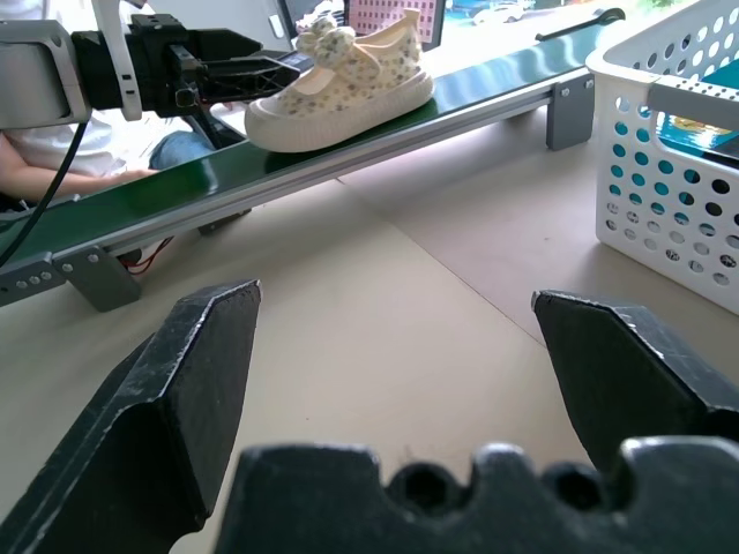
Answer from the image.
> Camera-to-point at (x=154, y=369) range? [cm] Answer in a sentence.
The photo places the point at (x=154, y=369) at a depth of 6.2 centimetres.
> From the camera, how far is the point at (x=478, y=366)? [cm] Answer in a sentence.
In camera coordinates, the point at (x=478, y=366) has a depth of 26.4 centimetres.
> Give the depth of the point at (x=505, y=163) relative to the camera. [cm] Answer in a sentence.
The distance from the camera to the point at (x=505, y=163) is 41.2 centimetres.
> From this vantage point, how far off is the point at (x=721, y=39)? [cm] Answer in a sentence.
Along the camera's viewing axis, the point at (x=721, y=39) is 29.9 centimetres out.
> From where this photo was taken, how far away is the point at (x=345, y=289)? [cm] Answer in a sentence.
The photo places the point at (x=345, y=289) at a depth of 34.2 centimetres.
> depth of the point at (x=646, y=221)
[cm] Answer in a sentence.
Seen from the camera, the point at (x=646, y=221) lies at a depth of 27.4 centimetres.
